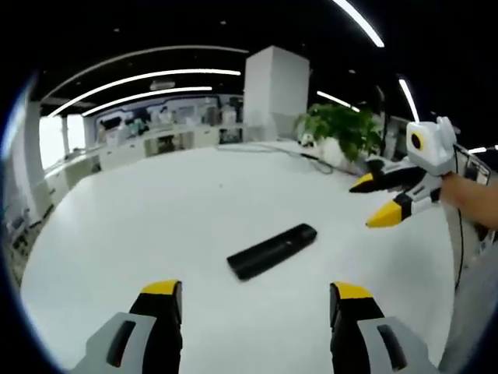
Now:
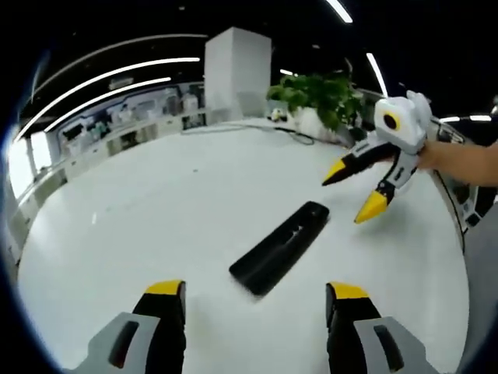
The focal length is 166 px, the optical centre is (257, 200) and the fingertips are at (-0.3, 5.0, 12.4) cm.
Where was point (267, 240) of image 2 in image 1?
[259, 246]
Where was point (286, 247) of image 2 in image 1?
[272, 253]
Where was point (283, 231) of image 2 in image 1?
[273, 242]
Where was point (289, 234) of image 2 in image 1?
[277, 245]
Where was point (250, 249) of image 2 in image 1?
[245, 249]
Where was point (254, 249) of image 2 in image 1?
[247, 250]
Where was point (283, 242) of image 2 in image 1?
[271, 250]
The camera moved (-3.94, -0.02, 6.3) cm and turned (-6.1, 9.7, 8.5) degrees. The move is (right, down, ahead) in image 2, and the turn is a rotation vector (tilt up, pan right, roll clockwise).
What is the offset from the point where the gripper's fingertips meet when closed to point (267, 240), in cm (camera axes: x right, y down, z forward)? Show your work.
Match in image 1: (259, 246)
Lens distortion: small
Corrected for the turn = (259, 246) rotated by (6.1, -9.7, -8.5) degrees = (236, 229)
Disparity in x = 236 - 267 = -31 px
Pixels from centre = 236 - 257 = -21 px
Depth = (focal length · move right - pixels from centre · move ahead) / disparity = (166 · (-3.94) - (-21) · 6.3) / (-31) = (-654.04 - (-132.3)) / (-31) = -521.74 / (-31) = 16.8 cm
Right of the camera = (x - centre x) · depth / focal length = (267 - 257) · 16.8 / 166 = 1.0 cm
Down from the camera = (y - centre y) · depth / focal length = (240 - 200) · 16.8 / 166 = 4.0 cm
Offset = (right, down, depth) - fingertips = (1.0, 4.0, 16.8) - (-0.3, 5.0, 12.4) = (1.3, -1.0, 4.4) cm
Would closing now pinch that exact spot? no
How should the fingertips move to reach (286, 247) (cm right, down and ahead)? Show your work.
Match in image 1: (272, 253)
Lens distortion: small
Corrected for the turn = (272, 253) rotated by (6.1, -9.7, -8.5) degrees = (250, 233)
Disparity in x = 250 - 286 = -36 px
Pixels from centre = 250 - 257 = -7 px
Depth = (focal length · move right - pixels from centre · move ahead) / disparity = (166 · (-3.94) - (-7) · 6.3) / (-36) = (-654.04 - (-44.1)) / (-36) = -609.94 / (-36) = 16.9 cm
Right of the camera ≈ 3.1 cm
Down from the camera ≈ 5.0 cm
Offset = (right, down, depth) - fingertips = (3.1, 5.0, 16.9) - (-0.3, 5.0, 12.4) = (3.4, 0.0, 4.5) cm
Would closing now pinch that exact spot? no
